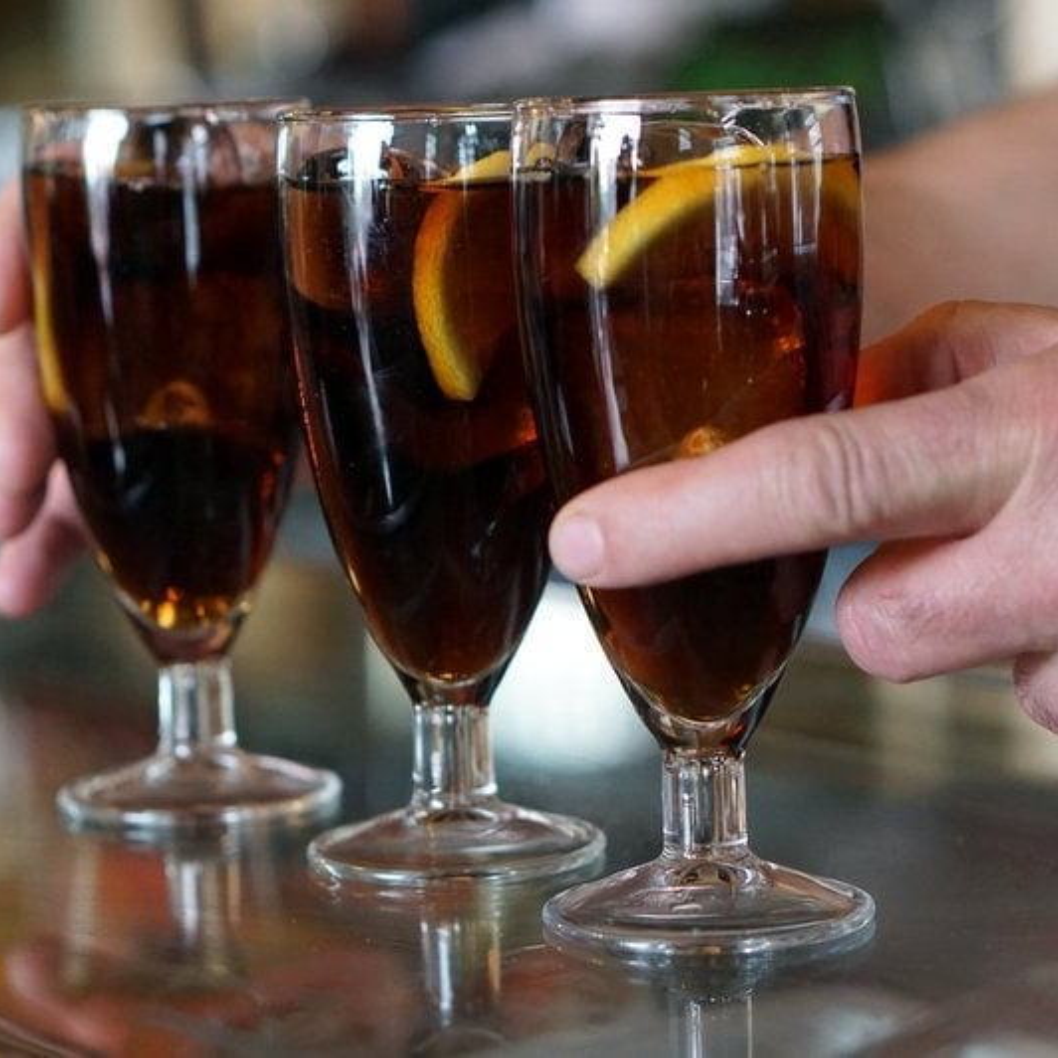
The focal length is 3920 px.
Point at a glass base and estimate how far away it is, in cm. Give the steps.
Location: (710, 913)
Edges: (543, 913), (874, 913)
Apparent size = 874 - 543 = 331 px
Actual size: about 5.9 cm
Distance from the camera = focal length * actual size / apparent size = 3920 * 5.9 / 331 = 69.9 cm
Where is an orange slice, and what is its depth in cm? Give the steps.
Location: (671, 205)
Edges: (577, 269), (788, 144)
Apparent size = sqrt((788 - 577)^2 + (269 - 144)^2) = 245 px
Actual size: about 4.3 cm
Distance from the camera = focal length * actual size / apparent size = 3920 * 4.3 / 245 = 68.8 cm
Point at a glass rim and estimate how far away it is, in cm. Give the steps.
Location: (683, 100)
Edges: (512, 108), (854, 92)
Apparent size = sqrt((854 - 512)^2 + (108 - 92)^2) = 342 px
Actual size: about 6.0 cm
Distance from the camera = focal length * actual size / apparent size = 3920 * 6.0 / 342 = 68.8 cm
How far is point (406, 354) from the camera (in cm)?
75.6
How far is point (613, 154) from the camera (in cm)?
68.6
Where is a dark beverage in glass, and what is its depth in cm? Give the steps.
Location: (665, 376)
Edges: (683, 96), (706, 955)
Apparent size = sqrt((706 - 683)^2 + (955 - 96)^2) = 859 px
Actual size: about 15.2 cm
Distance from the camera = focal length * actual size / apparent size = 3920 * 15.2 / 859 = 69.4 cm
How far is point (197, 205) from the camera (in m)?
0.846
